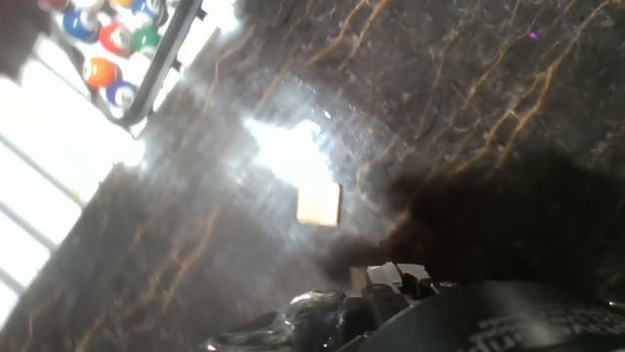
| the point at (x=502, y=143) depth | 14in |
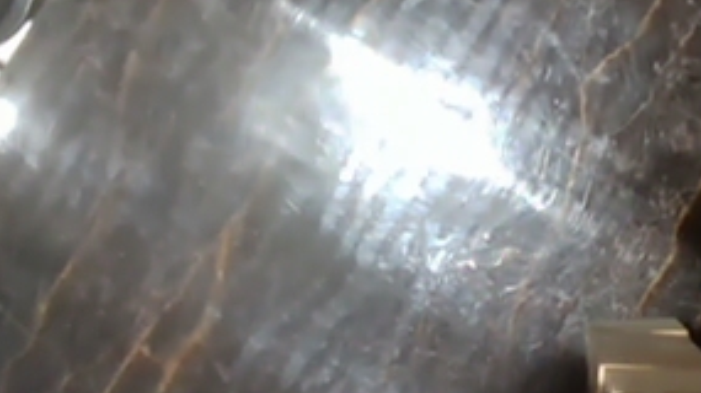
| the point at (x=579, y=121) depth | 14in |
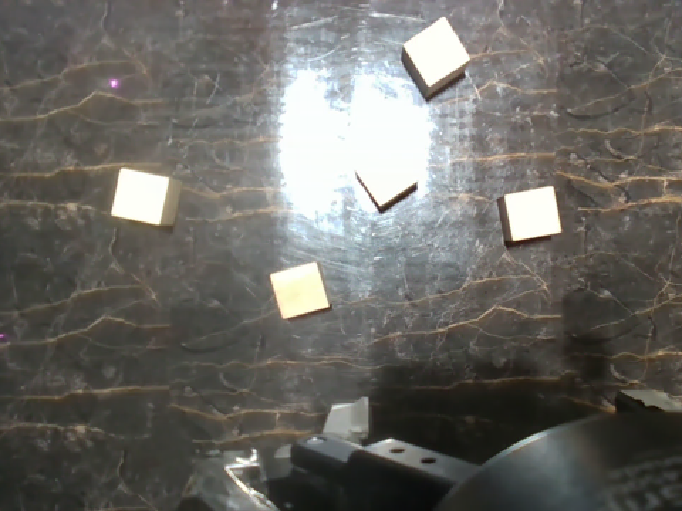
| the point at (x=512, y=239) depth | 15in |
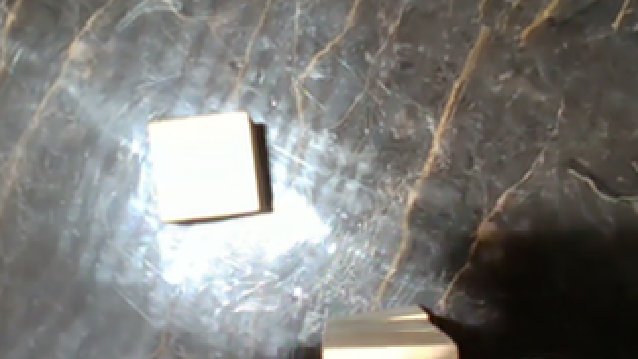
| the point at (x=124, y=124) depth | 11in |
